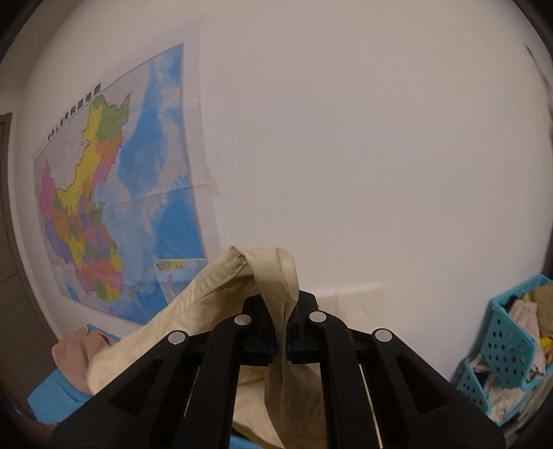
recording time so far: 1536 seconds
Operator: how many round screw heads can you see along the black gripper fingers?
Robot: four
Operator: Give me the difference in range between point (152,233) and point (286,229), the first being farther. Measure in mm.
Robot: roughly 64 mm
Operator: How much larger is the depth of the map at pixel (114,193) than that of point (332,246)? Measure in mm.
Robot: roughly 71 mm
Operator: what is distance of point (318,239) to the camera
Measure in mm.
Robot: roughly 275 mm
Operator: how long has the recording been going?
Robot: 1536 seconds
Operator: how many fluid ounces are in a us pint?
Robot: there are 16 us fluid ounces in a us pint.
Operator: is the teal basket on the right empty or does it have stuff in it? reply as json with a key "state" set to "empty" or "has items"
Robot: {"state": "has items"}
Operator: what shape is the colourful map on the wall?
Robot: it's a rectangle.
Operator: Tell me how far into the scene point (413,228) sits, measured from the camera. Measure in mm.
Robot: roughly 244 mm
